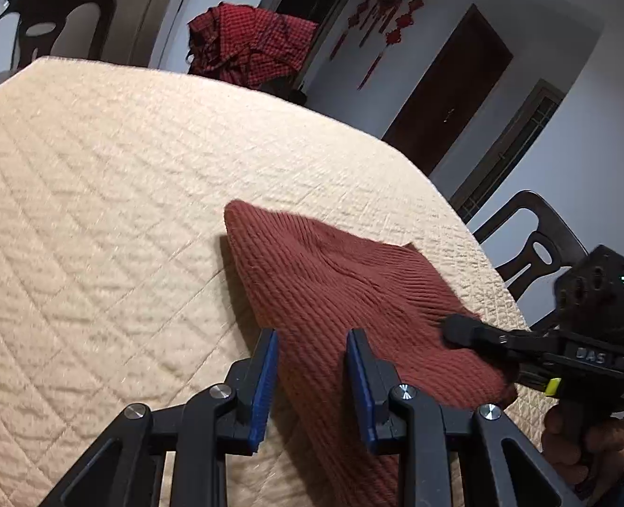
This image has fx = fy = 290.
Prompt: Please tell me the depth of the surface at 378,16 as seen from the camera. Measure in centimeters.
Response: 214.7cm

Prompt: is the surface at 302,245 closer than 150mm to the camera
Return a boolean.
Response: False

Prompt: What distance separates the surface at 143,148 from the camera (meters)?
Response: 0.243m

